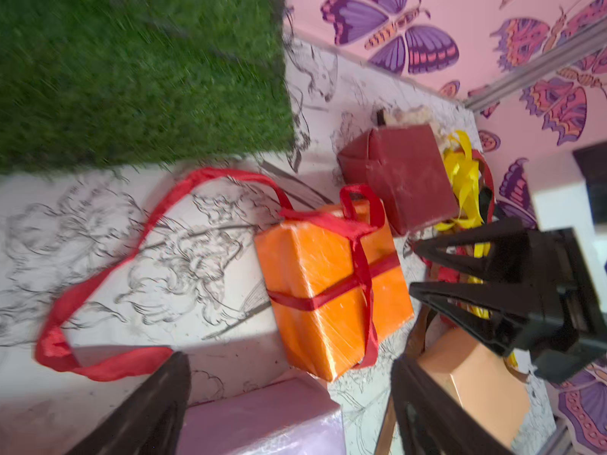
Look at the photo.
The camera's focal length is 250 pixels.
Out of point (242, 188) and point (467, 185), which is closer in?
A) point (467, 185)
B) point (242, 188)
Answer: B)
What depth does the camera see point (100, 418) at?
A) 6 cm
B) 4 cm
C) 19 cm
D) 11 cm
Answer: C)
If I'm looking through this camera, how far away is point (318, 129)?
A) 166 cm
B) 38 cm
C) 80 cm
D) 347 cm
Answer: B)
Is the camera more than 10 cm away from point (118, 101)?
A) No
B) Yes
Answer: B)
Distance of point (292, 243) from the lens?
A) 23 cm
B) 15 cm
Answer: A)
Determine whether point (334, 198) is positioned at a distance of less than 28 cm from the camera.
A) No
B) Yes
Answer: A)
